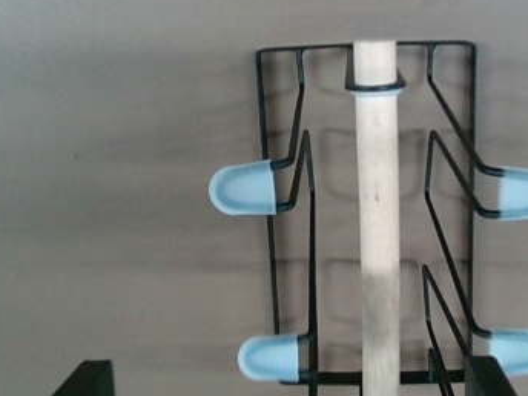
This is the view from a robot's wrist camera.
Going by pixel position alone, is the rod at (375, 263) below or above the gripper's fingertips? The rod at (375, 263) appears above the gripper's fingertips in the camera image.
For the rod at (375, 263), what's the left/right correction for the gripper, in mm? Estimate: 26mm right.
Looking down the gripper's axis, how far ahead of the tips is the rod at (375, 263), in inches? Around 1.6in forward.
